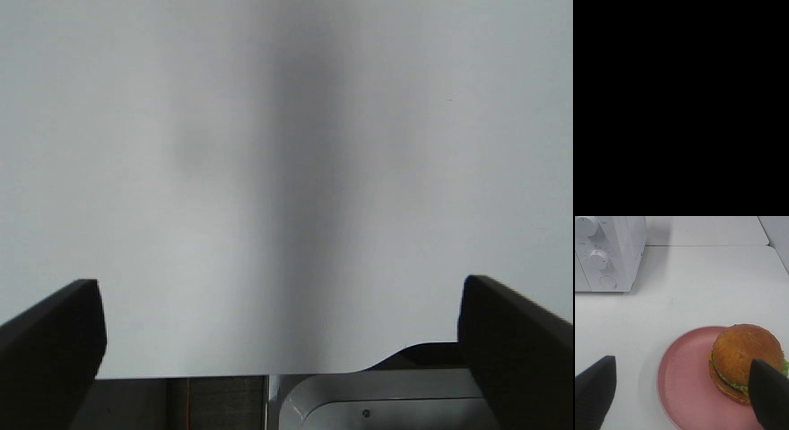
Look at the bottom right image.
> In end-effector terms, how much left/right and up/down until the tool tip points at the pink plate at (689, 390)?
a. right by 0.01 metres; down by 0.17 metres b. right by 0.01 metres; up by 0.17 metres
a
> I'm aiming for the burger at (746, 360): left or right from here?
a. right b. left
a
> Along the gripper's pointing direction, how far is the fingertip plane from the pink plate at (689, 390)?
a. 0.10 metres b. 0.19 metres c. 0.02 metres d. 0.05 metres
b
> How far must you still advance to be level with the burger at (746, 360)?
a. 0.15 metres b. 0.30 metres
a
